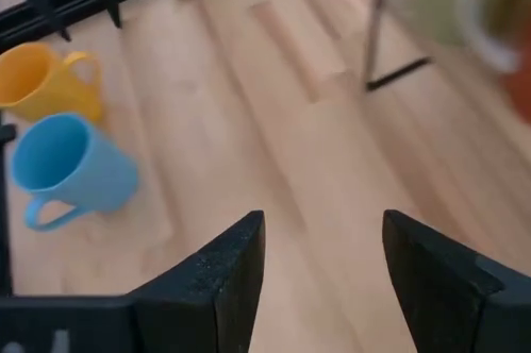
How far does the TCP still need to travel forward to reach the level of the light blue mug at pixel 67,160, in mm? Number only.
271
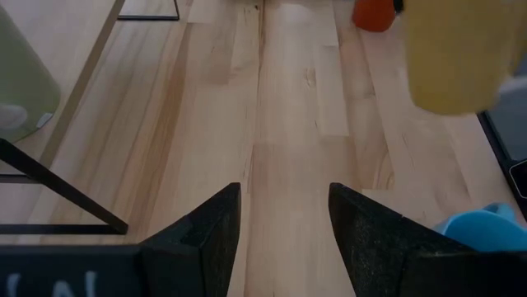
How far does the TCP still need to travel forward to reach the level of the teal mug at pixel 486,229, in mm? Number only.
100
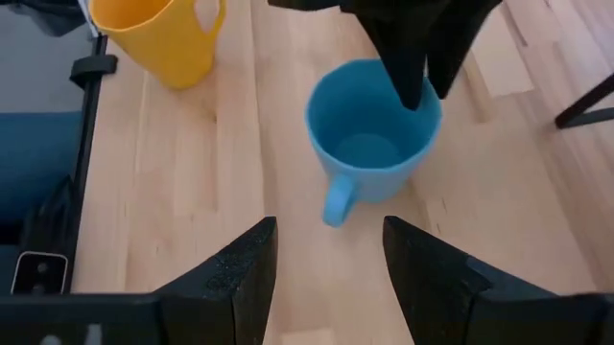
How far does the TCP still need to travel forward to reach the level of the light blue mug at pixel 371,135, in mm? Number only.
192
